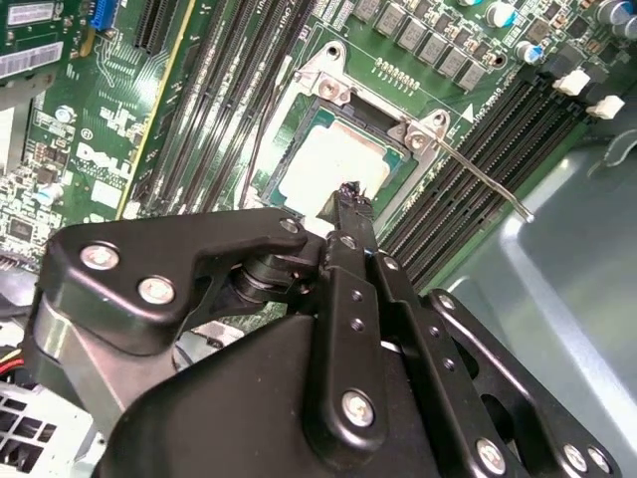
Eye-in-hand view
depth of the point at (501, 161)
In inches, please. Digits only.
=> 7.3
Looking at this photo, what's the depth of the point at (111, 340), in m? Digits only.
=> 0.065
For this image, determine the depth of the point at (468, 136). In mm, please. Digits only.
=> 181
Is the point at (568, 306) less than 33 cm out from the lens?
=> Yes
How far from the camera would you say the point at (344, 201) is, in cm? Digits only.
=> 15.6
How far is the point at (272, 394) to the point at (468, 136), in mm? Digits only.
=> 157
